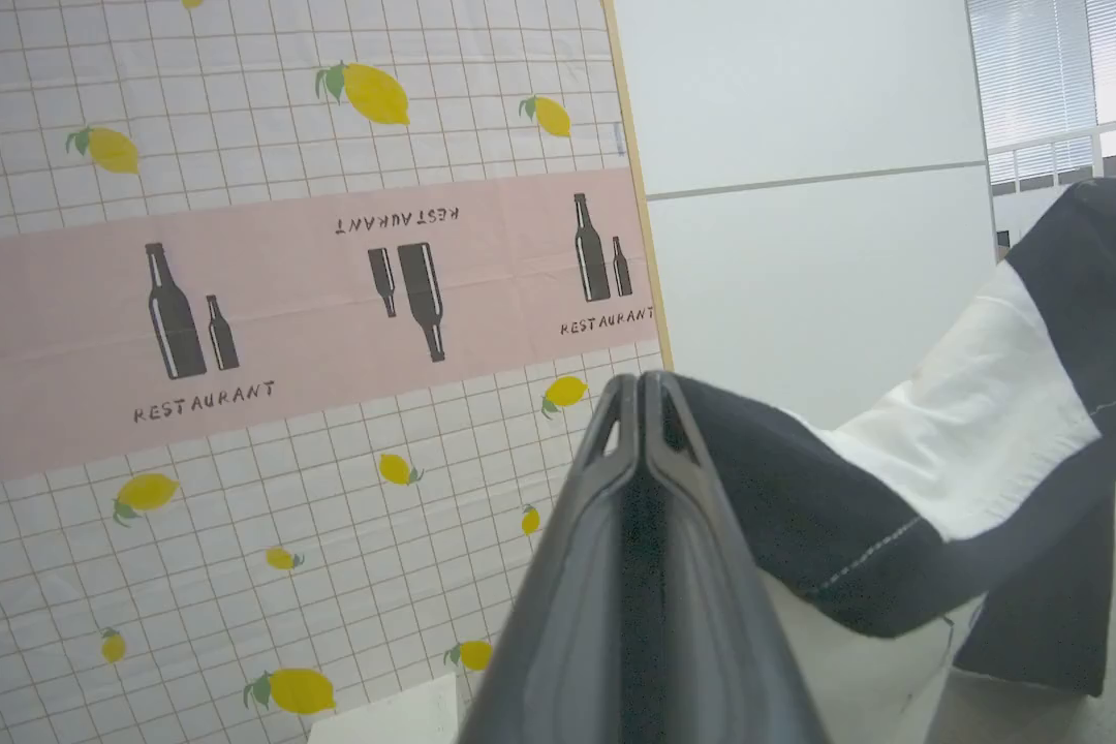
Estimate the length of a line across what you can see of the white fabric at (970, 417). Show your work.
Physical size: about 6.3 cm
Endpoints: (923, 362), (1032, 490)
Size in pixels = sqrt((1032 - 923)^2 + (490 - 362)^2) = 168 px
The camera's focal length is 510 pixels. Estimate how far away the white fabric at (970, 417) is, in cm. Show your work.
Distance = focal length * physical size / size in pixels = 510 * 6.3 / 168 = 19.1 cm
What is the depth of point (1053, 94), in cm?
281.3
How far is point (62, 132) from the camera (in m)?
0.607
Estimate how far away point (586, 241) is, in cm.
86.2
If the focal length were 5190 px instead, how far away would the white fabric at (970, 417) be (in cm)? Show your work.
Distance = focal length * physical size / size in pixels = 5190 * 6.3 / 168 = 194.6 cm
